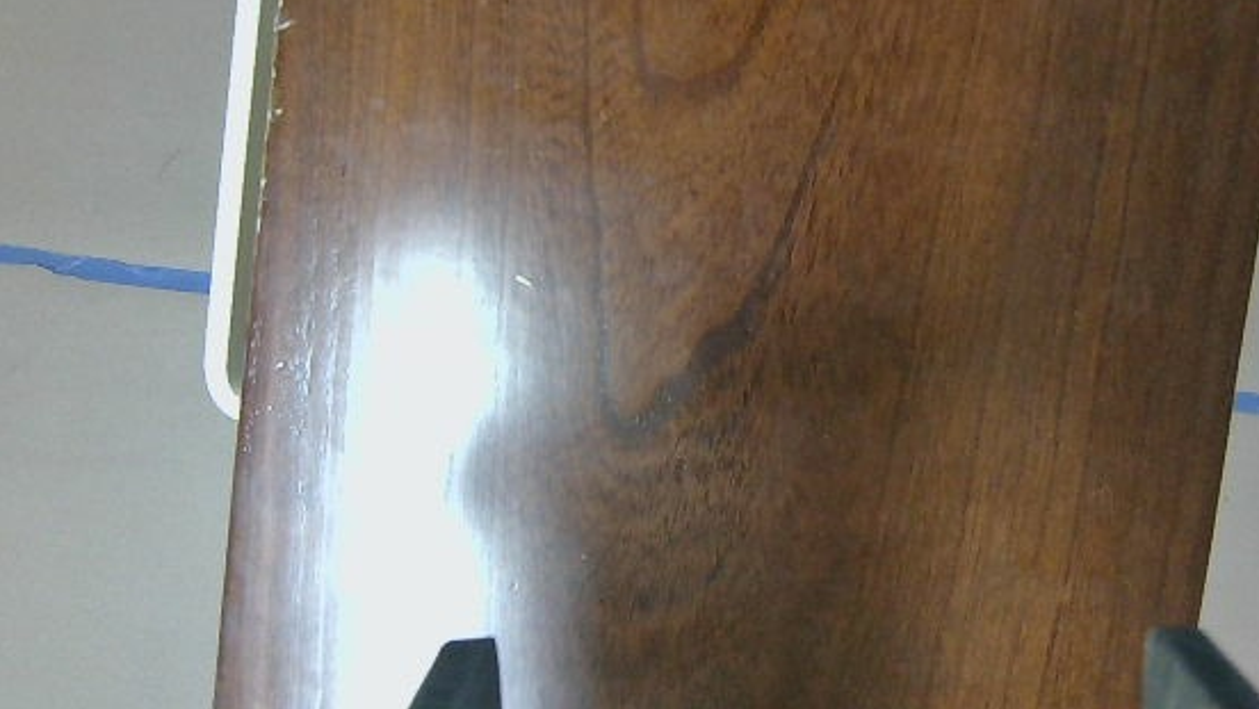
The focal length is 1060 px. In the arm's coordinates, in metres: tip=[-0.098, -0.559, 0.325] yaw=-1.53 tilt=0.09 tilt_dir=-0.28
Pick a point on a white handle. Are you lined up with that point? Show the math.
White handle: pixel (254, 39)
Spot straight below the gripper: (772, 484)
Gap right in the picture ~ -0.161 m
Gap up in the picture ~ 0.134 m
Picture right, in the arm's axes = (cos(yaw), sin(yaw)) = (cos(-1.53), sin(-1.53)) = (0.041, -0.999)
Picture up, in the arm's axes = (-sin(yaw), cos(yaw)) = (0.999, 0.041)
Move = gap right * picture right + gap up * picture up = -0.161 * (0.041, -0.999) + 0.134 * (0.999, 0.041) = (0.127, 0.166) m
New position = tip + move = (-0.098, -0.559) + (0.127, 0.166) = (0.029, -0.393) m
Distance to move = sqrt(0.127**2 + 0.166**2) = 0.209 m
Lined up (within 0.02 m)? 0.209 >= 0.02, so no
